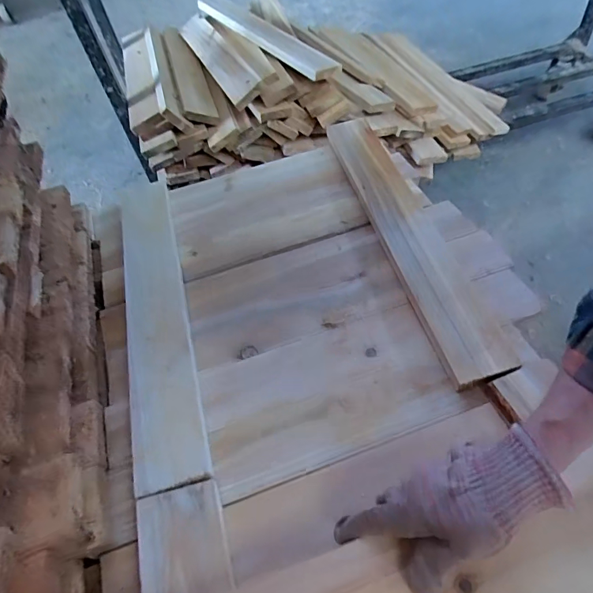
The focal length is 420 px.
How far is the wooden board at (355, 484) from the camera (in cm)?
39.2
